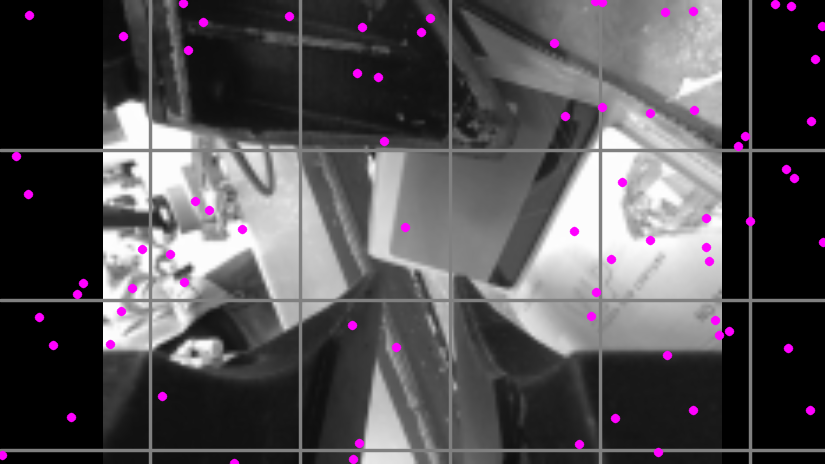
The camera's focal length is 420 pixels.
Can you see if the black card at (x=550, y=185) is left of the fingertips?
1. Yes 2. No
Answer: 2
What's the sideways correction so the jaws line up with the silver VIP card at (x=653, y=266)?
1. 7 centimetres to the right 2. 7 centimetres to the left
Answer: 1
